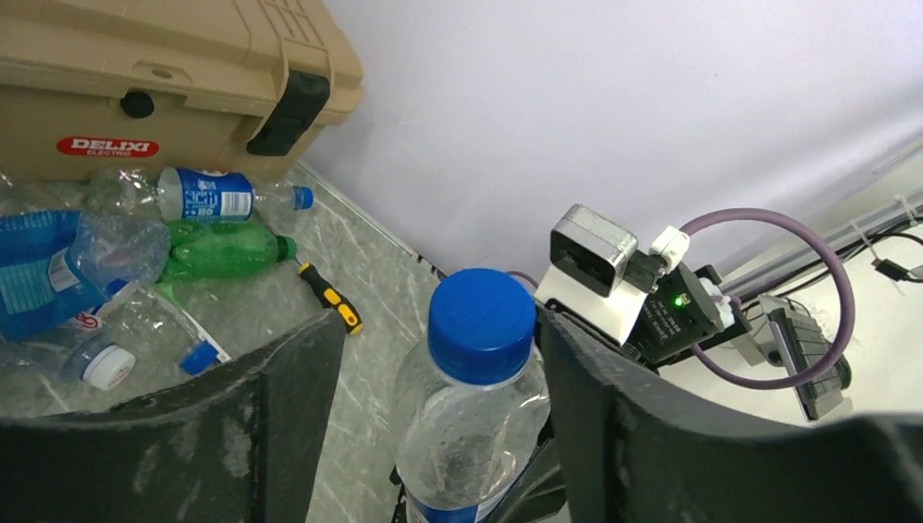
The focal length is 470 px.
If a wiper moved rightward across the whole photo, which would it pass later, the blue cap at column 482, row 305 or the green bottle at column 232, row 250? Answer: The blue cap
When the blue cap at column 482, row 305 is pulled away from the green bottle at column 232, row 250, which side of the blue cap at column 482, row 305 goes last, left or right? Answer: Left
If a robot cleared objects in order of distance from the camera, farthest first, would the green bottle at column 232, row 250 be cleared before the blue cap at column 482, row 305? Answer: Yes
